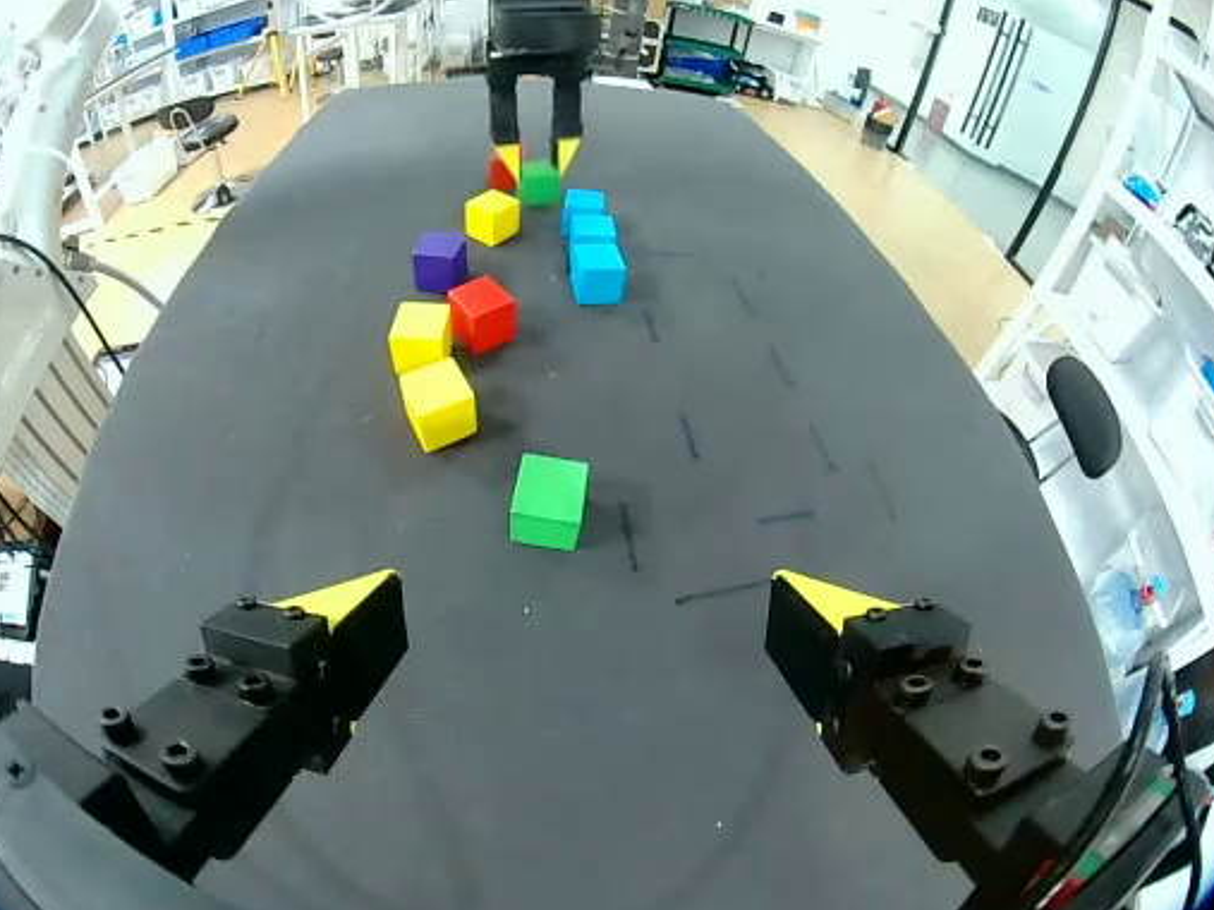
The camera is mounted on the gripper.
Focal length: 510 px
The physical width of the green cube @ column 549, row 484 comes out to 1.2 inches.
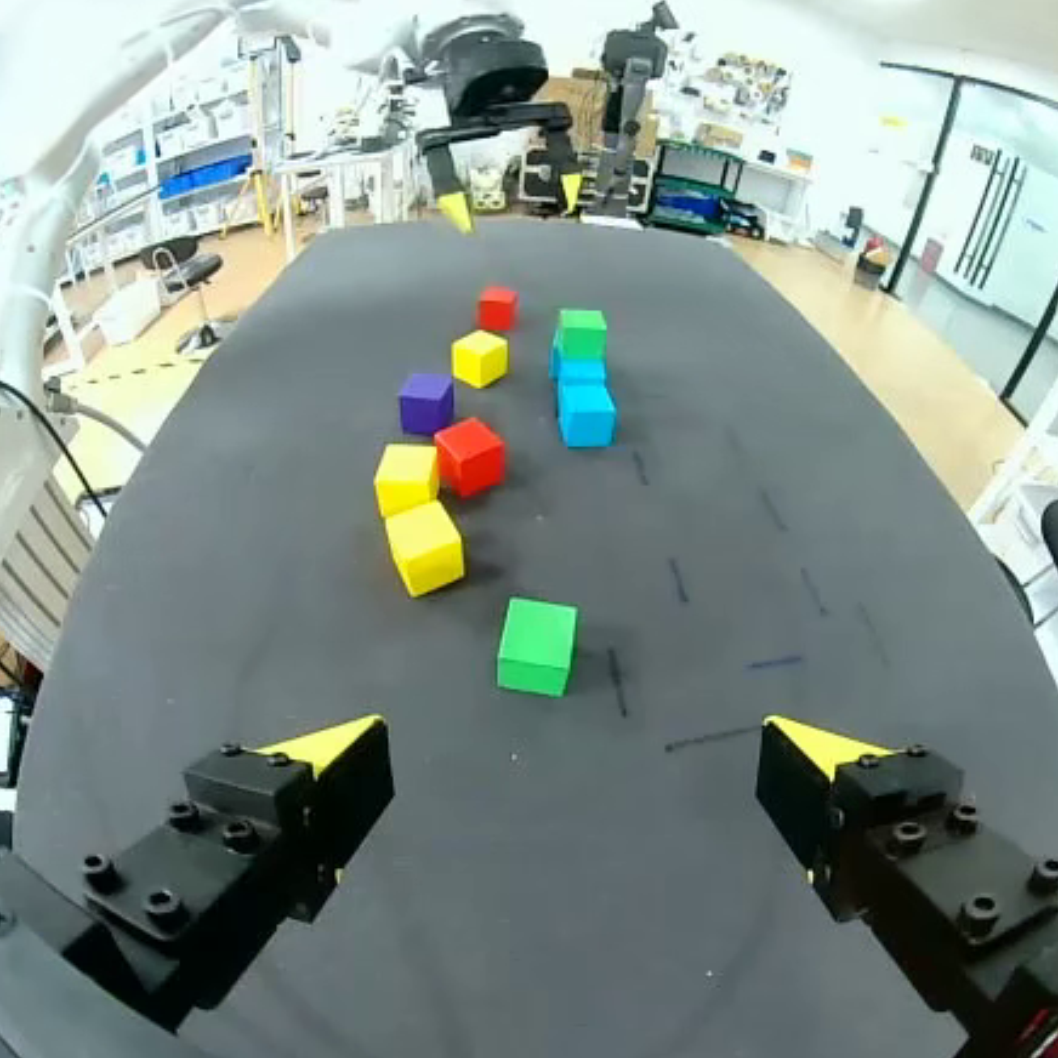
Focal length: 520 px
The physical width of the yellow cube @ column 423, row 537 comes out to 1.3 inches.
